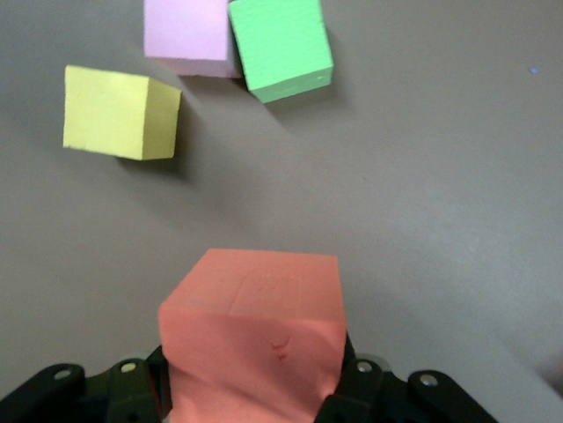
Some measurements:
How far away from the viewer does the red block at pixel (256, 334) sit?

10.9 centimetres

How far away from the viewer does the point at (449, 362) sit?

33.6 centimetres

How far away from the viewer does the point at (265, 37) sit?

23.3 centimetres

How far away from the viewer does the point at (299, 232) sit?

32.0 centimetres

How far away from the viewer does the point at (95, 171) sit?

32.2 centimetres

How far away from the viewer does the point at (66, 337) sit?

36.1 centimetres

